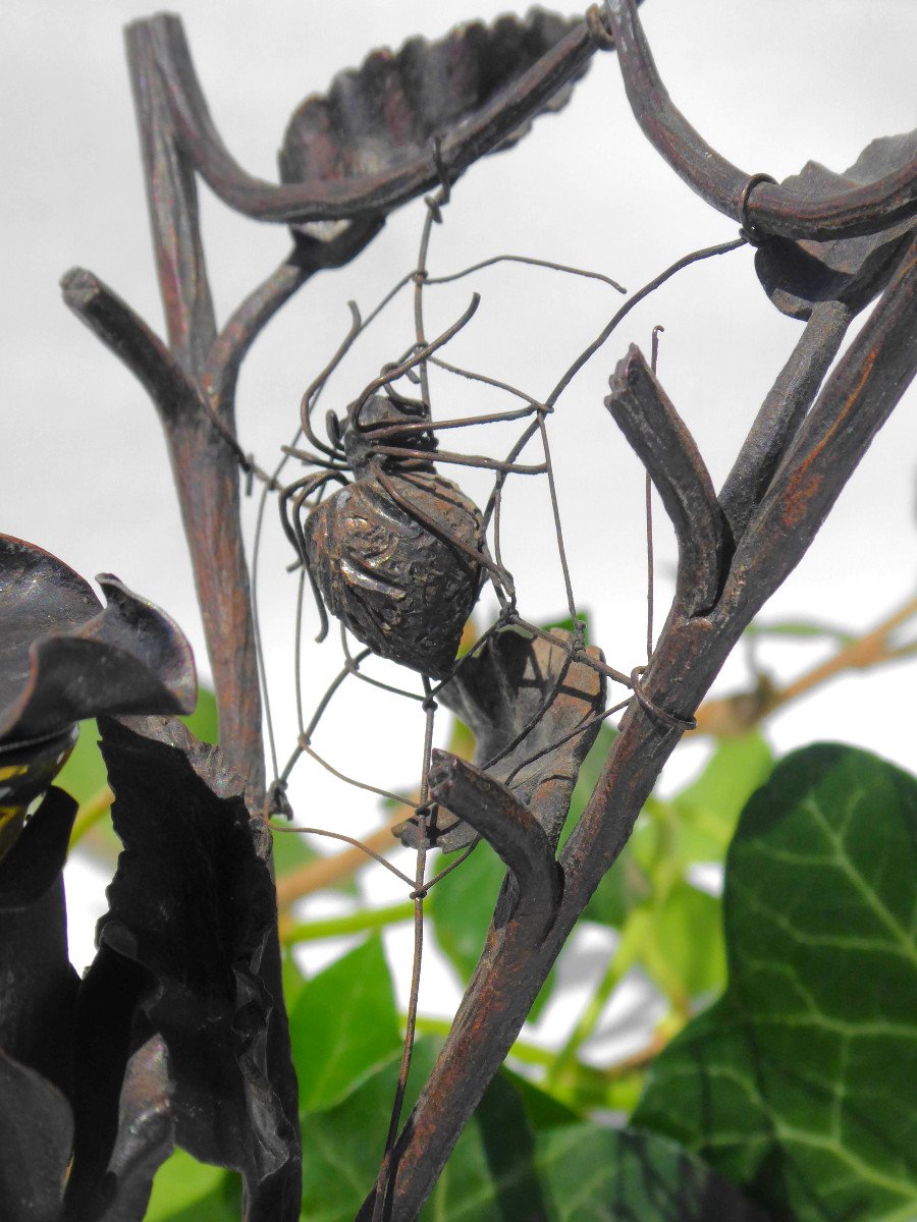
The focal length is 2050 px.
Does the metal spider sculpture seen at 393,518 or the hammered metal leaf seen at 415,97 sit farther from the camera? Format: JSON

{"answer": "hammered metal leaf"}

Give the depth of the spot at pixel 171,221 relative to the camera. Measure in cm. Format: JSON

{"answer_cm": 33.8}

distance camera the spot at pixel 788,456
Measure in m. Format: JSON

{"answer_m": 0.239}

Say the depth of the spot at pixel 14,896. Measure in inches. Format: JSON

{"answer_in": 9.4}

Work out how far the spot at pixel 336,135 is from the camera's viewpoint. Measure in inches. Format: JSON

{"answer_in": 12.9}

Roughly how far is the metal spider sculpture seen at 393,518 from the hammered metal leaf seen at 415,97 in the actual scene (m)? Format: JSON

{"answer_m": 0.096}

